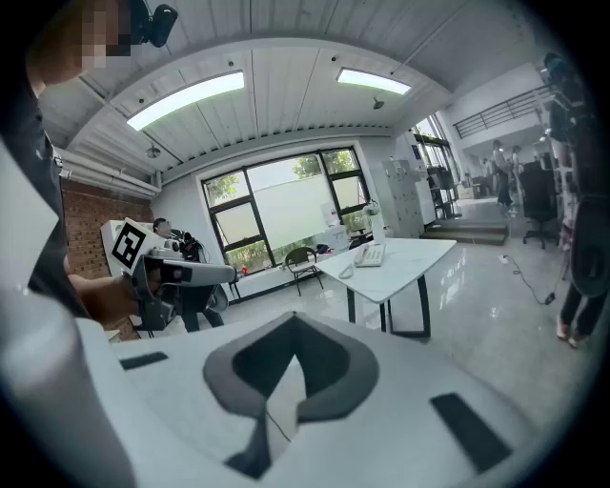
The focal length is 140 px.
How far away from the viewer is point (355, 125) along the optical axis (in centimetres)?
266.1

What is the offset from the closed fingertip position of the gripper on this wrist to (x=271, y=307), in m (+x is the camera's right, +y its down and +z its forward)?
(-0.468, 0.967, 2.072)

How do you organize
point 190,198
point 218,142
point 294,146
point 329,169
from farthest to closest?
point 329,169
point 294,146
point 190,198
point 218,142

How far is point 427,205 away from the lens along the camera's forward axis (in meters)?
2.811

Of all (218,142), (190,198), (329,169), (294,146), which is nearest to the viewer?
(218,142)

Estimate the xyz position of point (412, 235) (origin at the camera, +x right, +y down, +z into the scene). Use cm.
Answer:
(246.9, -17.8, 272.7)

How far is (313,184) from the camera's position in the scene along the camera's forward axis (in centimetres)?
301.7

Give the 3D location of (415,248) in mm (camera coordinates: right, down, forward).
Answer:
(696, 27, 743)

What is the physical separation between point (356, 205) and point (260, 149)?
248.4 centimetres

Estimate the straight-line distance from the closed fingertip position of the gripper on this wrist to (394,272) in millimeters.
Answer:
663

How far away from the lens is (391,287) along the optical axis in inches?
19.42

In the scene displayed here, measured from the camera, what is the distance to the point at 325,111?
2043mm

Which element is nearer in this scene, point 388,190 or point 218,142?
point 218,142

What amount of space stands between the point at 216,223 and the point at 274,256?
54.04 inches

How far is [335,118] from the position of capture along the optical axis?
7.561 feet

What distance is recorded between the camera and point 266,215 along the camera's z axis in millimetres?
2857

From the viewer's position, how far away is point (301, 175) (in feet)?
9.749

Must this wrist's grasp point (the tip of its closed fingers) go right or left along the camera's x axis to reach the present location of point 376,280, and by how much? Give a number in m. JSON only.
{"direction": "right", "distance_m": 0.344}

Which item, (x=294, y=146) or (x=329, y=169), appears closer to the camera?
(x=294, y=146)

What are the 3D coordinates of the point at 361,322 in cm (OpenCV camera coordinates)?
(59.6, 77.2, 124.7)

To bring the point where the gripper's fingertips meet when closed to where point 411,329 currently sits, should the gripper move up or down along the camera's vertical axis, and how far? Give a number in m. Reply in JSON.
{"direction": "down", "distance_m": 0.647}

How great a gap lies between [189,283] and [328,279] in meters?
2.521

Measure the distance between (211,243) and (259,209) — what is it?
115.0 cm

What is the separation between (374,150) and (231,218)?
12.117 feet

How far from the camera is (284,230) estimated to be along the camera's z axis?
2.955 meters

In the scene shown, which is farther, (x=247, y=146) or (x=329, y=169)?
(x=329, y=169)

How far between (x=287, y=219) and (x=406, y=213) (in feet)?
8.464
